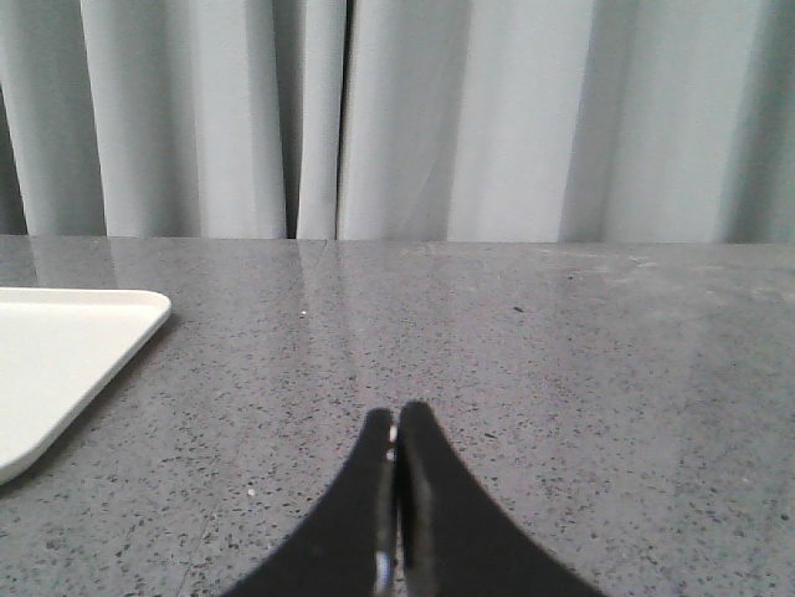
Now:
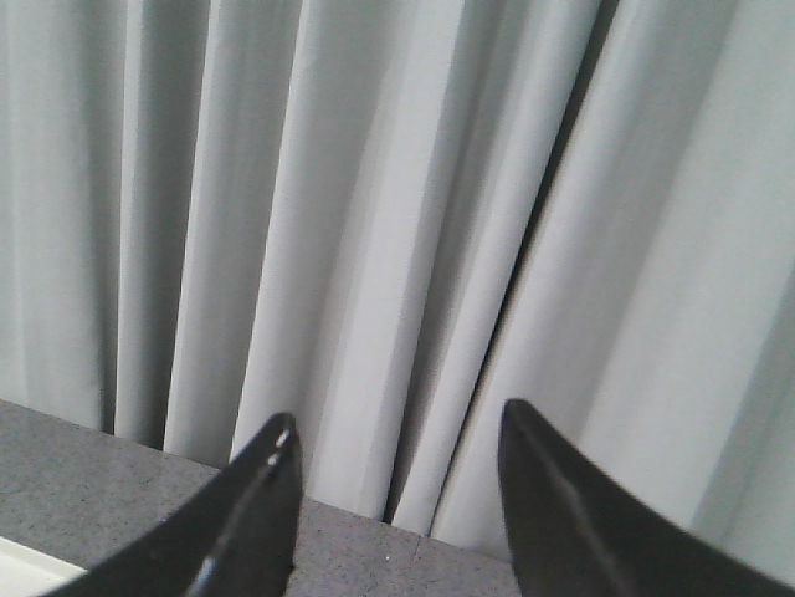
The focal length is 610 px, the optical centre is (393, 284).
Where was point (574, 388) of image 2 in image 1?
[443, 47]
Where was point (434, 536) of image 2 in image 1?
[341, 238]
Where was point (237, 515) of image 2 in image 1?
on the gripper
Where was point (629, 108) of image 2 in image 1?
out of view
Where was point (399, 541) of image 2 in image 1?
[307, 244]
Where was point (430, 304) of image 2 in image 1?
out of view
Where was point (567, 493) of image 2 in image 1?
on the gripper
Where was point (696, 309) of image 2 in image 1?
out of view
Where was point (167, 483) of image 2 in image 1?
[39, 247]
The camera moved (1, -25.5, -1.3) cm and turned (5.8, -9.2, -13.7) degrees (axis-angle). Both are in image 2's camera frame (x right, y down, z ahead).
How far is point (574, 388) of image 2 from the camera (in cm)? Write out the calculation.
Match in image 1: (443, 47)
Lens distortion: small
Corrected for the turn = (443, 47) rotated by (-5.8, 9.2, 13.7) degrees = (588, 139)
Disparity in y = 139 − 388 = -249 px
Pixels from centre = 139 − 284 = -145 px
Depth = (focal length × move down − pixels from centre × move ahead) ÷ disparity = (610 × (-25.5) − (-145) × (-1.3)) ÷ (-249) = (-15555 − 188.5) ÷ (-249) = -15743.5 ÷ (-249) = 63.2 cm
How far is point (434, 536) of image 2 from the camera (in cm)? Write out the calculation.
Match in image 1: (341, 238)
Lens distortion: small
Corrected for the turn = (341, 238) rotated by (-5.8, 9.2, 13.7) degrees = (443, 300)
Disparity in y = 300 − 536 = -236 px
Pixels from centre = 300 − 284 = 16 px
Depth = (focal length × move down − pixels from centre × move ahead) ÷ disparity = (610 × (-25.5) − 16 × (-1.3)) ÷ (-236) = (-15555 − (-20.8)) ÷ (-236) = -15534.2 ÷ (-236) = 65.8 cm
